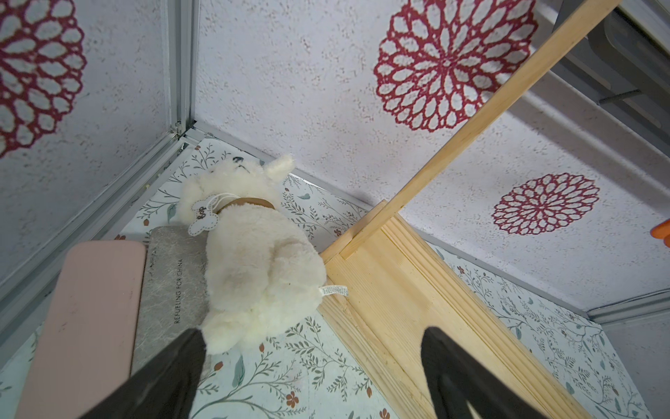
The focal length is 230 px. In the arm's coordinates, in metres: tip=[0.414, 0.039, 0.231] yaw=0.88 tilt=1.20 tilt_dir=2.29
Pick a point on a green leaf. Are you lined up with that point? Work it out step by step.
Green leaf: pixel (238, 377)
Where the gripper would land if lowered vertically: (236, 389)
Error right in the picture ≈ 0.000 m
Error up in the picture ≈ 0.010 m
Picture right, in the arm's axes = (cos(yaw), sin(yaw)) = (cos(0.88), sin(0.88)) = (0.637, 0.771)
Picture up, in the arm's axes = (-sin(yaw), cos(yaw)) = (-0.771, 0.637)
Move = error right · picture right + error up · picture up = 0.000 · (0.637, 0.771) + 0.010 · (-0.771, 0.637) = (-0.008, 0.006) m
Goal = tip + move = (0.414, 0.039) + (-0.008, 0.006) = (0.406, 0.045) m
Length of the move = √((-0.008)² + 0.006²) = 0.010 m
Lined up (within 0.02 m)? 0.010 < 0.02, so yes
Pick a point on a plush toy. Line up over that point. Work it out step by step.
Plush toy: pixel (266, 271)
Where the gripper would land if lowered vertically: (236, 389)
Error right in the picture ≈ -0.006 m (measured parallel to the ground, though from here the point appears right of the landing spot)
Error up in the picture ≈ 0.075 m
Picture right, in the arm's axes = (cos(yaw), sin(yaw)) = (cos(0.88), sin(0.88)) = (0.637, 0.771)
Picture up, in the arm's axes = (-sin(yaw), cos(yaw)) = (-0.771, 0.637)
Move = error right · picture right + error up · picture up = -0.006 · (0.637, 0.771) + 0.075 · (-0.771, 0.637) = (-0.062, 0.043) m
Goal = tip + move = (0.414, 0.039) + (-0.062, 0.043) = (0.352, 0.082) m
Length of the move = √((-0.062)² + 0.043²) = 0.075 m
Already lined up (within 0.02 m)? 0.075 ≥ 0.02, so no
